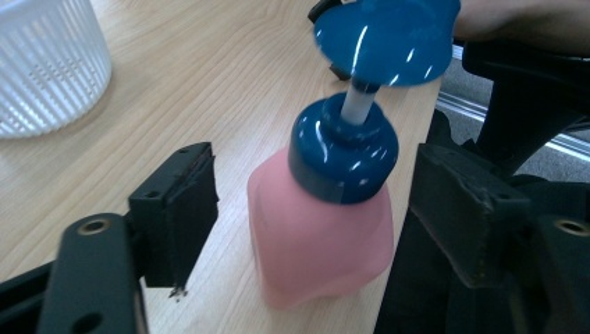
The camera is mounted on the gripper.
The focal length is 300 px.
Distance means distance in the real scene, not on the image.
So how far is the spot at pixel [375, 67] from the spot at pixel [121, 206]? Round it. About 8 inches
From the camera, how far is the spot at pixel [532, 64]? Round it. About 13 inches
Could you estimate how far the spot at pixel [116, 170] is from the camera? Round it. About 9 inches
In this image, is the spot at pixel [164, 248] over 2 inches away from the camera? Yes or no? Yes
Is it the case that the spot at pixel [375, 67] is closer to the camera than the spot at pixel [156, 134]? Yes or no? Yes
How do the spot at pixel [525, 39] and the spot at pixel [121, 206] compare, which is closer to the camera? The spot at pixel [121, 206]
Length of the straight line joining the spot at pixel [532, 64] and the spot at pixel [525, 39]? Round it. About 1 inch
